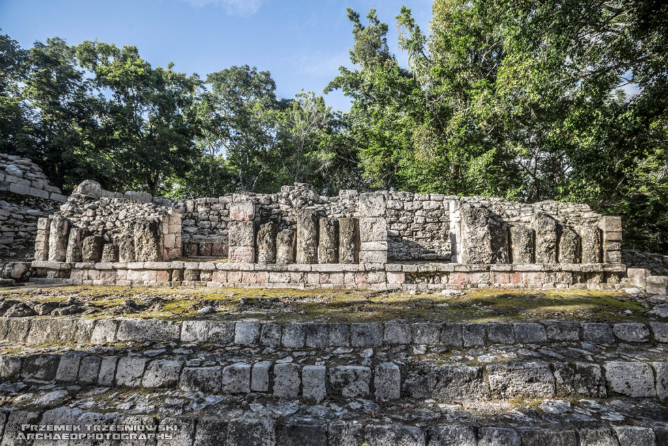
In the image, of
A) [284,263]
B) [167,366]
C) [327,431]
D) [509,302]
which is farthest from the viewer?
[284,263]

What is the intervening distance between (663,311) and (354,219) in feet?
15.2

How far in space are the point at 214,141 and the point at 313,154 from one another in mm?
7329

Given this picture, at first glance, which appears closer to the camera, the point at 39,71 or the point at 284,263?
the point at 284,263

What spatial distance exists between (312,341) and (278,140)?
19.6 meters

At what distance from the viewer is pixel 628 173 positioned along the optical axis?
9703mm

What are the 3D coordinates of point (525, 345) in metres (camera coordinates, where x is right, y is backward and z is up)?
(2.12, -3.17, -1.35)

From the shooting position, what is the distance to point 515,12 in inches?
347

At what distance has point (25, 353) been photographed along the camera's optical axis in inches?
124

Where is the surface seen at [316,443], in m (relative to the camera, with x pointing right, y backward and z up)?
(-0.14, -2.20, -1.69)

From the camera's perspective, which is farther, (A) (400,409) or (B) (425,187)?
(B) (425,187)

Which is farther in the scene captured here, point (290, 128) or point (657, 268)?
point (290, 128)

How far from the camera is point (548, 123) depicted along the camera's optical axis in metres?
11.5

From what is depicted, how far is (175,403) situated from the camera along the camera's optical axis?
8.45 ft

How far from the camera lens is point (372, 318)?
3.59m

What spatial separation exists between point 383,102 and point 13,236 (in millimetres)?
16687

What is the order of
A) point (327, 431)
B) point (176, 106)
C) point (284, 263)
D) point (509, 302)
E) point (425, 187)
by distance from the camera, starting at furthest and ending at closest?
point (176, 106) > point (425, 187) > point (284, 263) > point (509, 302) > point (327, 431)

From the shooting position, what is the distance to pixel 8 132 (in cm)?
1320

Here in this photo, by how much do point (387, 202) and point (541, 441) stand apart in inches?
268

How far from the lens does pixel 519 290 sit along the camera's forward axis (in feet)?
17.4

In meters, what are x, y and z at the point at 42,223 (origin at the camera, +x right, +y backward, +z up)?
(-6.68, -6.58, 0.00)

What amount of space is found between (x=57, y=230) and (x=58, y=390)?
17.2 feet

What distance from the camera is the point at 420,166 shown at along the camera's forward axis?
13820 mm
